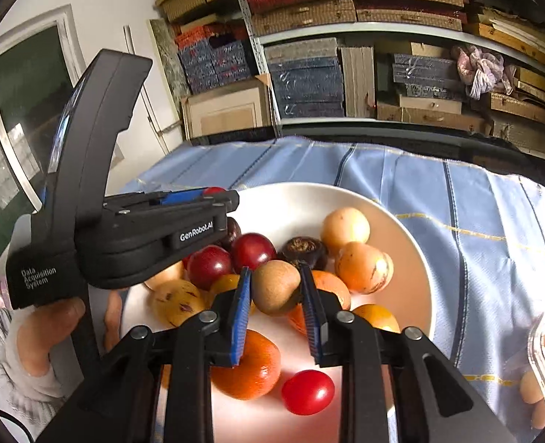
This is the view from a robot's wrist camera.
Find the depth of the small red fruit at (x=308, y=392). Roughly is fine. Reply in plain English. The distance between the camera and the small red fruit at (x=308, y=392) comes out to 10 cm.
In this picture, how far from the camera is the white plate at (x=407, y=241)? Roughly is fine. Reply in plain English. From where the picture was taken, the white plate at (x=407, y=241) is about 16 cm away.
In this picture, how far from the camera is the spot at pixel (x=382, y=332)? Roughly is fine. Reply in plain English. Along the camera's viewing axis, the spot at pixel (x=382, y=332) is 7 cm out.
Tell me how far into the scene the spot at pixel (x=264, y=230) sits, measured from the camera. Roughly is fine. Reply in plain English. Seen from the camera, the spot at pixel (x=264, y=230) lies at a depth of 24 cm.
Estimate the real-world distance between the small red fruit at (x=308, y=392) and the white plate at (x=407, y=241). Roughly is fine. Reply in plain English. The segment joining the small red fruit at (x=308, y=392) and the white plate at (x=407, y=241) has a length of 13 cm.
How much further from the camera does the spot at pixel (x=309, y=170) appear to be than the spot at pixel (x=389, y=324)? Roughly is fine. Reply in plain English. Subtracting the depth of the spot at pixel (x=389, y=324) from that of the spot at pixel (x=309, y=170) gives 22 cm.
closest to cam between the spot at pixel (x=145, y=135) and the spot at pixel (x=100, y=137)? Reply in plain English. The spot at pixel (x=145, y=135) and the spot at pixel (x=100, y=137) differ in depth, and the closer of them is the spot at pixel (x=100, y=137).
